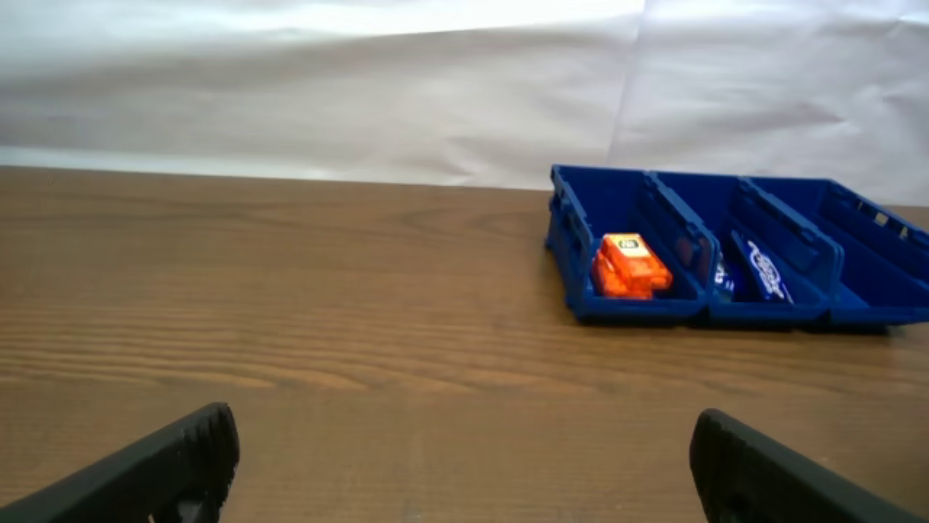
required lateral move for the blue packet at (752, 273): right
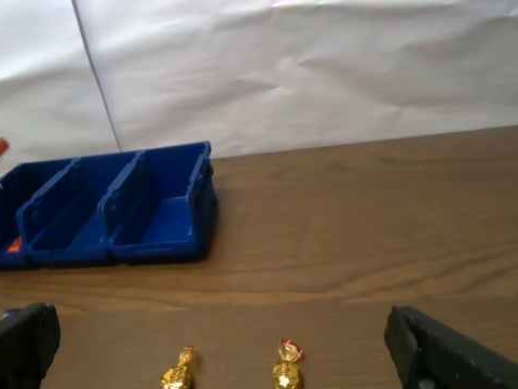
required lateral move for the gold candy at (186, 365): left
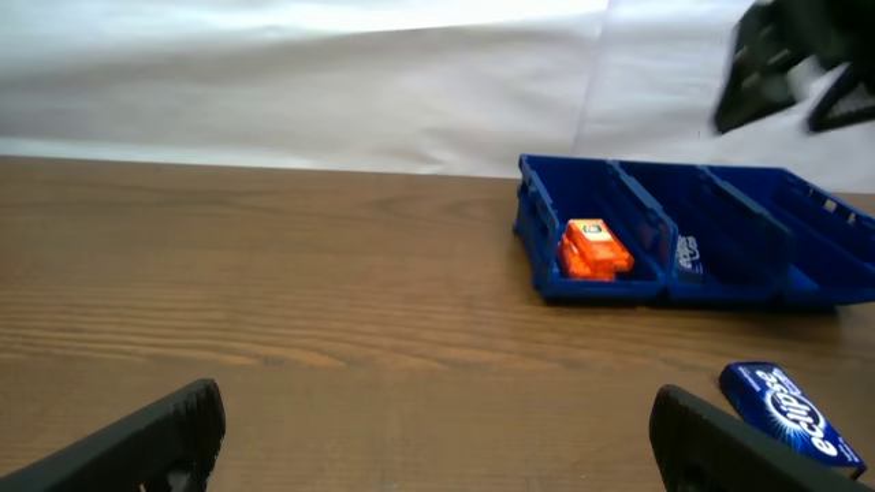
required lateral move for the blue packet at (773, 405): right
